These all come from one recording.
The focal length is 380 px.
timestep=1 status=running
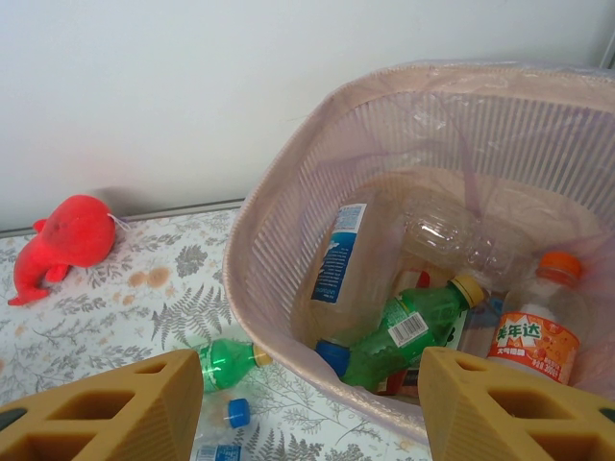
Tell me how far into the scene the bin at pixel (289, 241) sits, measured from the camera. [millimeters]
Roughly 291 mm
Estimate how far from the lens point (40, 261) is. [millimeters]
Roughly 644 mm
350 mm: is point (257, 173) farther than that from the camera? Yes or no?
Yes
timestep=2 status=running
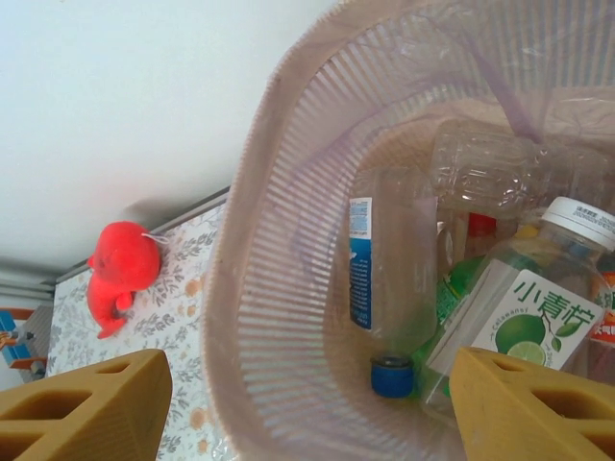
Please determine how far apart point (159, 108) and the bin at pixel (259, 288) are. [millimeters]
Roughly 387 mm
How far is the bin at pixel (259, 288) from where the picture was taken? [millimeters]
Roughly 215 mm
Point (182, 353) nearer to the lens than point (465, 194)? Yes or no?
No
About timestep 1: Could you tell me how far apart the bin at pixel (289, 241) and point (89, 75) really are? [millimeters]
Roughly 440 mm
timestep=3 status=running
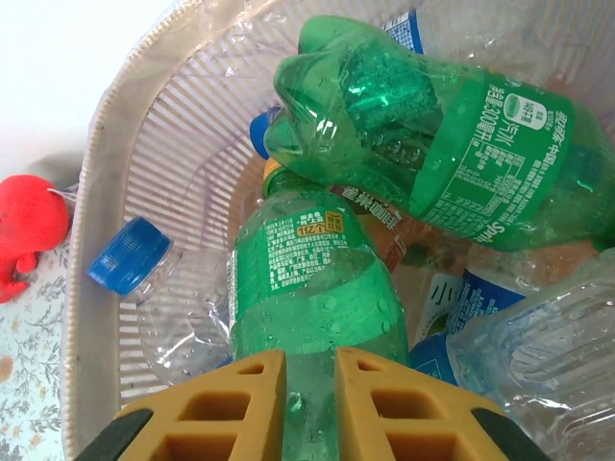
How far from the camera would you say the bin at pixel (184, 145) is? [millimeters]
Roughly 220 mm
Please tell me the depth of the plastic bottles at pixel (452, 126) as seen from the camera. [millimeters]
Roughly 120 mm
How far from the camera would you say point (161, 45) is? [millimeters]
Roughly 197 mm
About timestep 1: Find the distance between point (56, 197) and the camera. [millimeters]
Roughly 754 mm
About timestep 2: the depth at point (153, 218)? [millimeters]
Roughly 765 mm
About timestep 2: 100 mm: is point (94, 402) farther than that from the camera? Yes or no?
No
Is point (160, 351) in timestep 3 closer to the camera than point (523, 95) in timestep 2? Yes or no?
Yes
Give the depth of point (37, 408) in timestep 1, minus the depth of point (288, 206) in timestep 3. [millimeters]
-69 mm
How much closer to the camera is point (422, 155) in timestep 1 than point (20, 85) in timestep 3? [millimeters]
153 mm
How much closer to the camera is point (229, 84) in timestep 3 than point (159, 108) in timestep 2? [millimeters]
268 mm
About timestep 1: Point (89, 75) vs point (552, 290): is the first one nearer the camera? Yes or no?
No
